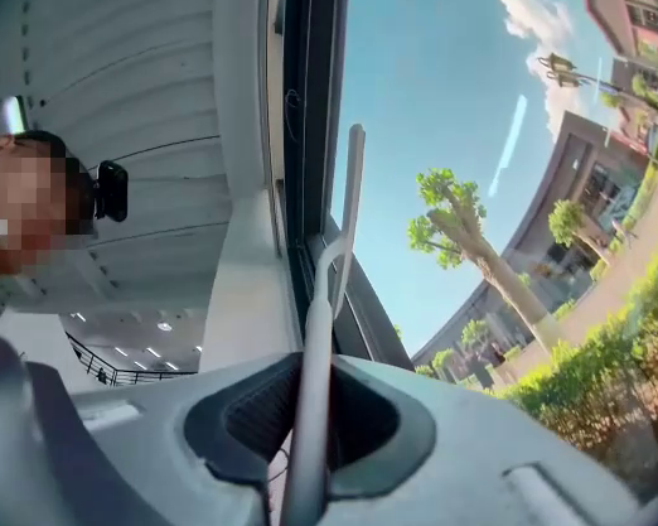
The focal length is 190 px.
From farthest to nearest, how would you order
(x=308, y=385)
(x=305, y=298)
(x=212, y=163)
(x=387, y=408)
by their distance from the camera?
(x=212, y=163), (x=305, y=298), (x=308, y=385), (x=387, y=408)

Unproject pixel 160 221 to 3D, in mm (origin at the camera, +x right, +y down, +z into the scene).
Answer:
(-1443, -359, 1280)

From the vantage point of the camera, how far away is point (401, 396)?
64 mm

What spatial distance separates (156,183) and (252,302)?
1.463 meters

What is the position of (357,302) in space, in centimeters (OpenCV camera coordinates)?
(6.5, 8.9, 42.9)

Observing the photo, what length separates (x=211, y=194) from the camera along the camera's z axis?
1.298 meters

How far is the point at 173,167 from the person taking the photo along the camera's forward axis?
1062mm

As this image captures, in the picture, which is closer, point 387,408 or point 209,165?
point 387,408

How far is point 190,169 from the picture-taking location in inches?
44.22

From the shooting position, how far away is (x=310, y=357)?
97 millimetres

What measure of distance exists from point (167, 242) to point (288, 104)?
1.787m

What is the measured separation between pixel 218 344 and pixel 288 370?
39.8 centimetres

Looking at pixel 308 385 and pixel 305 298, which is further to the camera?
pixel 305 298

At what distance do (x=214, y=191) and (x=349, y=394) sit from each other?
1629 millimetres

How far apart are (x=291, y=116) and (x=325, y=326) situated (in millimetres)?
437

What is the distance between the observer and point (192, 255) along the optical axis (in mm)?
1586

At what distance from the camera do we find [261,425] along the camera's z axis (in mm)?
67

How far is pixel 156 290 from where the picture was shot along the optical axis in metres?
1.647

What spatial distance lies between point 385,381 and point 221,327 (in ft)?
1.490

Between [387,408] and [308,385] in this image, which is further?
[308,385]

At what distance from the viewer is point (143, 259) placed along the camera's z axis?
1.424m

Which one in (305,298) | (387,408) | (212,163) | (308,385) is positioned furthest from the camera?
(212,163)

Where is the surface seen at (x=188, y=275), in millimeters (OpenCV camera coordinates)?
(-1475, 137, 1714)
